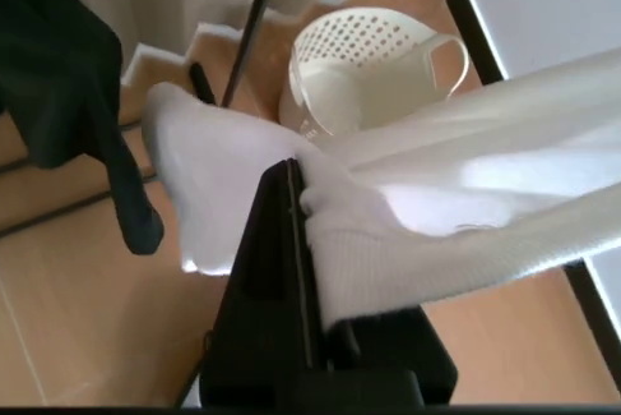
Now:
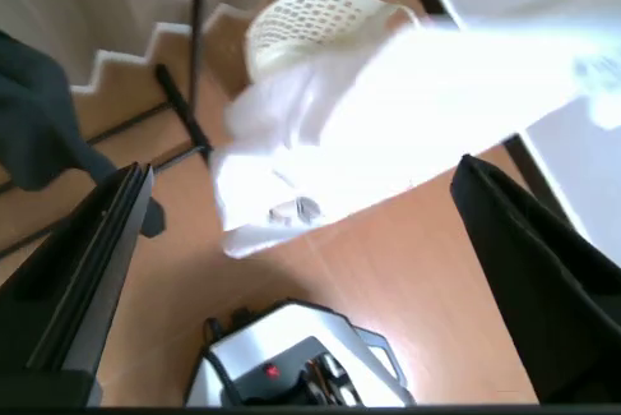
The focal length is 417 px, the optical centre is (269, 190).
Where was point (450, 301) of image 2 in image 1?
[459, 350]
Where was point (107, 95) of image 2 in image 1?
[139, 89]
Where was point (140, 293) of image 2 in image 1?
[141, 294]
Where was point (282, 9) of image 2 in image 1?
[330, 24]
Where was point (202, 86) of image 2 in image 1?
[237, 94]
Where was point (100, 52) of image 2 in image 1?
[139, 46]
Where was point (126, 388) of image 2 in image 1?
[112, 393]
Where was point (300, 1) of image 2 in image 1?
[349, 19]
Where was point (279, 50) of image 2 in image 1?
[318, 67]
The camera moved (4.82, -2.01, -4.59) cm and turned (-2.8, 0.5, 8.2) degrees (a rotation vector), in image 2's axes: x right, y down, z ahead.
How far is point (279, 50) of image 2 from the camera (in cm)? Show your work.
Same point in image 1: (318, 67)
Lens distortion: small
Without the rotation = (318, 67) rotated by (2.8, -0.5, -8.2) degrees = (295, 39)
Disparity in x = 295 - 279 = 16 px
Pixels from centre = 295 - 269 = 26 px
Depth = (focal length × move right - pixels from centre × move ahead) / disparity = (417 × 4.82 - 26 × (-4.59)) / 16 = (2009.94 - (-119.34)) / 16 = 2129.28 / 16 = 133.1 cm
